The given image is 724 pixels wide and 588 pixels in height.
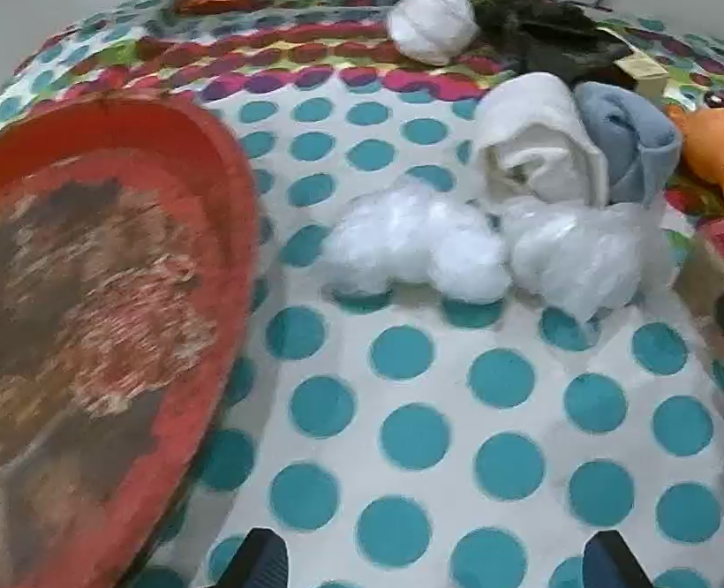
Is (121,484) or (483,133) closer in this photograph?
(121,484)

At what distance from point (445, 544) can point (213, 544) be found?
0.079 metres

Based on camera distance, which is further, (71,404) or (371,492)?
(71,404)

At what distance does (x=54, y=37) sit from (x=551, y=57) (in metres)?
0.429

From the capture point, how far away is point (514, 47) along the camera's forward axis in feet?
0.932

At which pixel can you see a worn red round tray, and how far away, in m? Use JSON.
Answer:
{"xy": [11, 381], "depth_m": 0.218}

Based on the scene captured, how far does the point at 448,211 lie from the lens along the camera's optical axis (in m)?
0.199

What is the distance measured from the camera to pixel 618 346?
192 millimetres

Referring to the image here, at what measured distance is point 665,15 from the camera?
0.357 metres

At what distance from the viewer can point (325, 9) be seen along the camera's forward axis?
392mm

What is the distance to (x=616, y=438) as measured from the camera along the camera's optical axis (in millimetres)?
170

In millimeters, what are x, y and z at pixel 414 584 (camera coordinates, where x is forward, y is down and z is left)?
(151, 90, -15)

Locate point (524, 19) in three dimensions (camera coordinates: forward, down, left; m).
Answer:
(0.278, -0.164, -0.087)

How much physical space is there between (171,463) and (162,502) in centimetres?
1.2

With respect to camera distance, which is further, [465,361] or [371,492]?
[465,361]

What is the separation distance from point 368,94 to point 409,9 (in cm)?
6.2

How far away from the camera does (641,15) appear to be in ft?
1.194

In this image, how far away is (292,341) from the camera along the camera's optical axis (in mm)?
210
